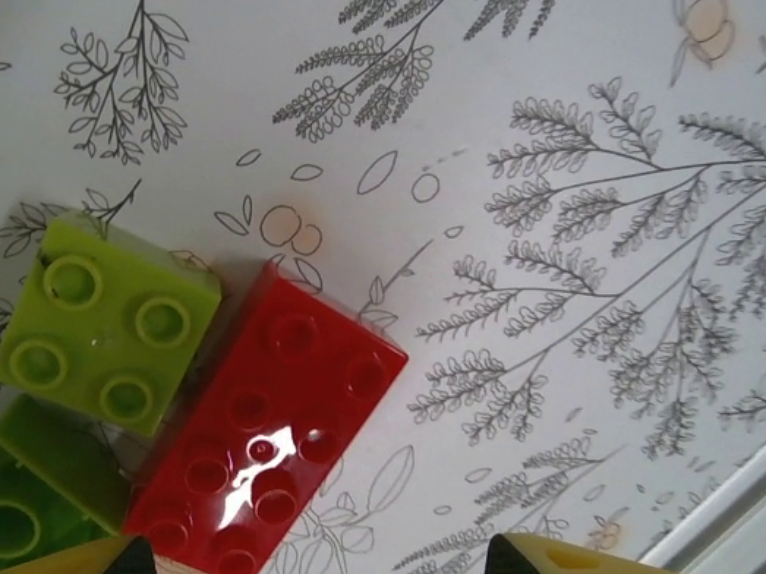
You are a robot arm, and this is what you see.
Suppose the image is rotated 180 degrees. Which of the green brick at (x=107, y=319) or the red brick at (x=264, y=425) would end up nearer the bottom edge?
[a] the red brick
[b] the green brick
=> b
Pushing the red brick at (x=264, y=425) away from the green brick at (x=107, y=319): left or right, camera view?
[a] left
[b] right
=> b
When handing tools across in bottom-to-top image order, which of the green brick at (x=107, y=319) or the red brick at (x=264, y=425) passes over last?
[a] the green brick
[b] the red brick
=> a
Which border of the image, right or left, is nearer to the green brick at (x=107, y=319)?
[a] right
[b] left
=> b
